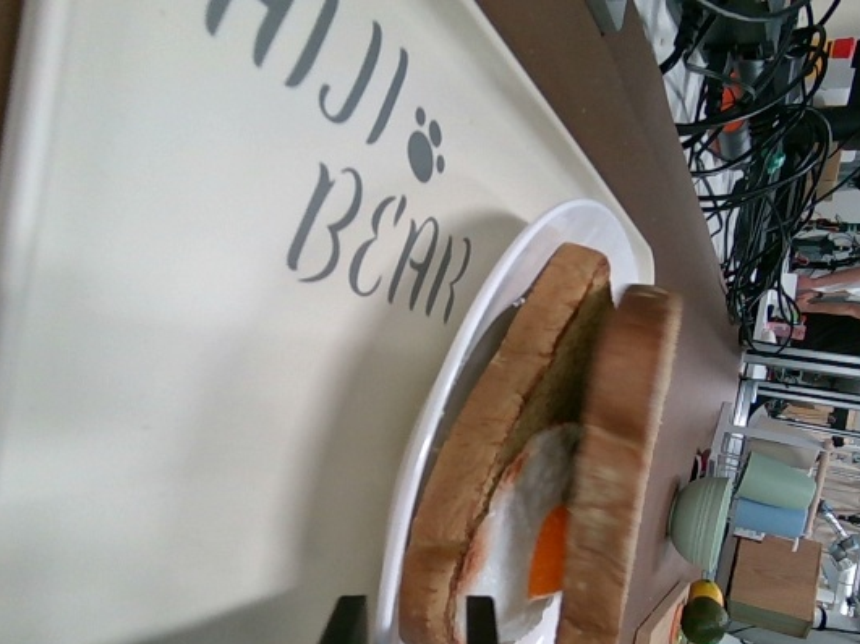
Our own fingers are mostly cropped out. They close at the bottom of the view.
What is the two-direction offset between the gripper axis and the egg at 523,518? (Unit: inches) right: 1.3, up: 0.8
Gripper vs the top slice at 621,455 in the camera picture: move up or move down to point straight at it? up
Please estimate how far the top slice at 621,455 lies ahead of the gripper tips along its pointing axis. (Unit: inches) 0.3
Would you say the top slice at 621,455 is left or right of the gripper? right
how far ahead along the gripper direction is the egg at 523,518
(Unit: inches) 1.4
